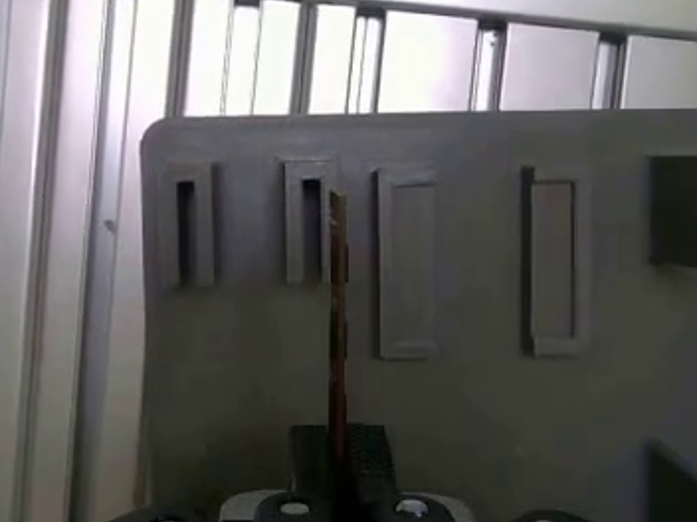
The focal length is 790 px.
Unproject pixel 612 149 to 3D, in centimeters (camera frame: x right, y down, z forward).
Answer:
(8.2, -3.5, 25.2)

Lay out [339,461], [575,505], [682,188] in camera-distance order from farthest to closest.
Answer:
1. [575,505]
2. [682,188]
3. [339,461]

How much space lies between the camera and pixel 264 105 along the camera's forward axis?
9.69 inches

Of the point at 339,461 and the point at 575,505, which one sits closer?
the point at 339,461

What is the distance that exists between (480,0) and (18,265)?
0.171m

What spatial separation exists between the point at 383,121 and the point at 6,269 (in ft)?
0.425

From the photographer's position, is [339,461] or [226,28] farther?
[226,28]

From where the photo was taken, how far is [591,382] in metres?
0.261

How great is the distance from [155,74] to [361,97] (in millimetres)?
66

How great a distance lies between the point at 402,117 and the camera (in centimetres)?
24.4

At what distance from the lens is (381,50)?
0.818 feet

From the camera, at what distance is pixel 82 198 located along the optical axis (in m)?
0.244

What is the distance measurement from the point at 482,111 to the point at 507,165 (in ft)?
0.061

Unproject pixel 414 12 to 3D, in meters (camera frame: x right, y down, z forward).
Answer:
(0.021, -0.079, 0.249)

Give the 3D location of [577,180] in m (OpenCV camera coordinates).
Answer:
(0.070, -0.025, 0.248)

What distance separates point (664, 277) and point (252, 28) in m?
0.153

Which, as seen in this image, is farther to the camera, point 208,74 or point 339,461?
point 208,74

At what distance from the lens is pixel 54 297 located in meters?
0.247

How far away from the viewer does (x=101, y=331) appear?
0.250 m

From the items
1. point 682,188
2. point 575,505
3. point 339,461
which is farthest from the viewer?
point 575,505

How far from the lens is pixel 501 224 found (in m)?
0.251

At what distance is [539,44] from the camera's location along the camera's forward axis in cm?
25.4

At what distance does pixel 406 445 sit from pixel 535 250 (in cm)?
7.4
